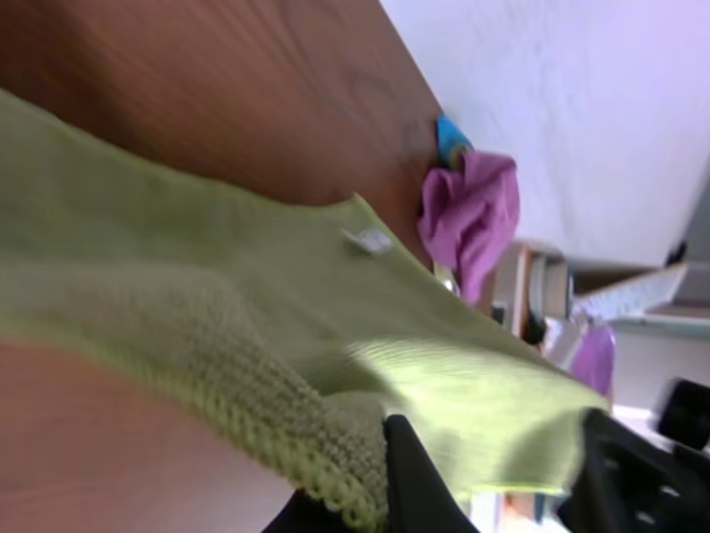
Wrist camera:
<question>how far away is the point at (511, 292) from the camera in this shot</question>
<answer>From the viewpoint of this photo, the point at (511, 292) is 1286 millimeters away.</answer>
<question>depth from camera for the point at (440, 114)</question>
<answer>Relative to the camera, the point at (440, 114) sits at a depth of 662 millimeters.</answer>
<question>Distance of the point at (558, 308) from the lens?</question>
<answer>The range from the camera to the point at (558, 308) is 1359 millimeters.</answer>
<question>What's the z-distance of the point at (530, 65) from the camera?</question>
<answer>The camera is separated from the point at (530, 65) by 600 millimeters.</answer>
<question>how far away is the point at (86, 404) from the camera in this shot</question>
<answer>Looking through the camera, the point at (86, 404) is about 235 millimeters away.</answer>
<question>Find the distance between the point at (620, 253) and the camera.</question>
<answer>The camera sees the point at (620, 253) at a depth of 1310 millimeters.</answer>
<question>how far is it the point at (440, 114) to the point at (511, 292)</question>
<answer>The Euclidean distance from the point at (440, 114) to the point at (511, 292) measures 748 millimeters.</answer>
